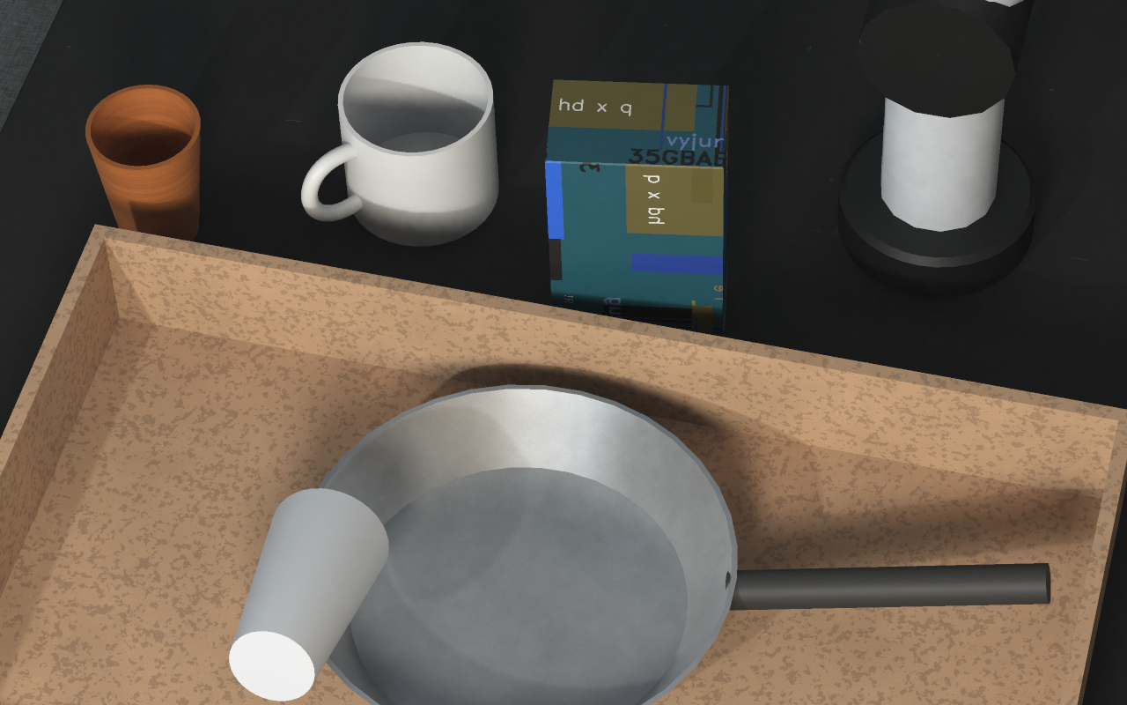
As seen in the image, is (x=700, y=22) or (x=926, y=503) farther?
(x=700, y=22)

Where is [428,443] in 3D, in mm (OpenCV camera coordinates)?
(-76, 51, 2091)

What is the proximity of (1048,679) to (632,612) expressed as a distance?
0.228 m

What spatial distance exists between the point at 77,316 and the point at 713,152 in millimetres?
377

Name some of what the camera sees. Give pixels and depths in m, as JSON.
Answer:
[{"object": "mug", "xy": [413, 146], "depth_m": 2.267}, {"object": "box", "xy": [639, 201], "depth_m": 2.045}]

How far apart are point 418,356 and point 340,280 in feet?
0.231

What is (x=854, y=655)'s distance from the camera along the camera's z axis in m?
2.025

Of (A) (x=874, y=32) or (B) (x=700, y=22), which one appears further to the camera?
(B) (x=700, y=22)

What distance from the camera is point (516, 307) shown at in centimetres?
209.2

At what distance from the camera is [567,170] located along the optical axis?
2029mm

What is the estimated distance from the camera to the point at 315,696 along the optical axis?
2018 millimetres

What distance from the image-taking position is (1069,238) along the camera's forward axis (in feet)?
7.257

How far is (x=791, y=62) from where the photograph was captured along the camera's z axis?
230.8 cm

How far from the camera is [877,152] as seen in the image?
2212mm

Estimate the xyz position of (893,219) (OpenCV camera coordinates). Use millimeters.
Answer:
(192, -77, 2179)

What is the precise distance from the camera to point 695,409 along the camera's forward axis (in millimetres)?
2118

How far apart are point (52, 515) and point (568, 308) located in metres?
0.313
